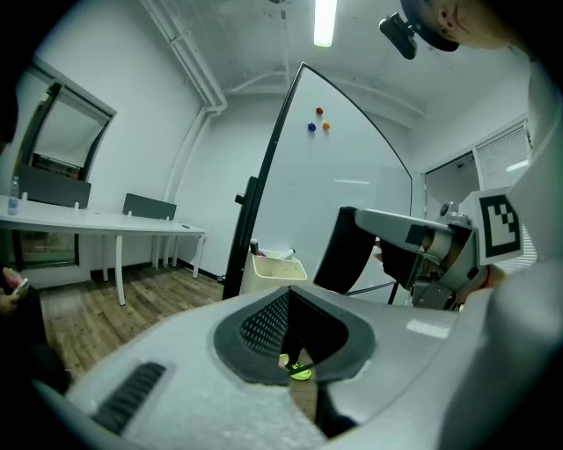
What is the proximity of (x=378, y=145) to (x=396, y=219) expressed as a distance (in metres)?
0.729

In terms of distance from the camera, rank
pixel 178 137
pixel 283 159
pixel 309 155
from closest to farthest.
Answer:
1. pixel 283 159
2. pixel 309 155
3. pixel 178 137

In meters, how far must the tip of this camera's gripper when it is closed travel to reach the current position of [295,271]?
0.209

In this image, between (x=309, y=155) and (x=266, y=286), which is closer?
(x=266, y=286)

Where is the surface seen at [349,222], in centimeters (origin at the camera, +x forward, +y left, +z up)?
(15.0, -7.8, -0.1)

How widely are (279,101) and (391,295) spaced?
3040mm

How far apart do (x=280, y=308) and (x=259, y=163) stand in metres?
1.990

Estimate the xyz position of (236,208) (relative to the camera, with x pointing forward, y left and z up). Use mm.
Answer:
(1828, 691, 187)

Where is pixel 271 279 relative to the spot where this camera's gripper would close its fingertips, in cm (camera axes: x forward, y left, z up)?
(12.1, 3.2, -5.2)

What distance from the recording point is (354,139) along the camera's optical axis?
0.463 metres

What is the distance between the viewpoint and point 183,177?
1.769 m

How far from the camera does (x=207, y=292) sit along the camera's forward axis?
150.5 cm

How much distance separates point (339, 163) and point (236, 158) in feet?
6.049

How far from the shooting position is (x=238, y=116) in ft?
6.056

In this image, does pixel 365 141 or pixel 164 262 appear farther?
pixel 164 262

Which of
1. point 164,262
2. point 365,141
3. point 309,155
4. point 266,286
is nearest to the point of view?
point 266,286

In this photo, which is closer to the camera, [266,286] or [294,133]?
[266,286]

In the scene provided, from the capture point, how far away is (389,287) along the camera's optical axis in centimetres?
83.0

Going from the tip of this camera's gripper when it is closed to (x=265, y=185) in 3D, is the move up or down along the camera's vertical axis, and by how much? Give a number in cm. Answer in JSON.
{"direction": "up", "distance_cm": 14.5}

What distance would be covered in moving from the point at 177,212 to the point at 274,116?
7.346 ft

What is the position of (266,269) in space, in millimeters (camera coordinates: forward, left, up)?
(279, 38, -105)

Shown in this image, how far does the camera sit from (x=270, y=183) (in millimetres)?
326

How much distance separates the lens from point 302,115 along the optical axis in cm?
35.2

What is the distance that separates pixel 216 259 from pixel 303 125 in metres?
2.029

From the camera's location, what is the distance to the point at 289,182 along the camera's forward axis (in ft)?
1.141

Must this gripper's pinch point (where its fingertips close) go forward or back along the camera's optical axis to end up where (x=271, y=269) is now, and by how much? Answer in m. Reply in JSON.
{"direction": "forward", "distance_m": 0.173}

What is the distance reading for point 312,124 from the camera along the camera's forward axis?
0.360 meters
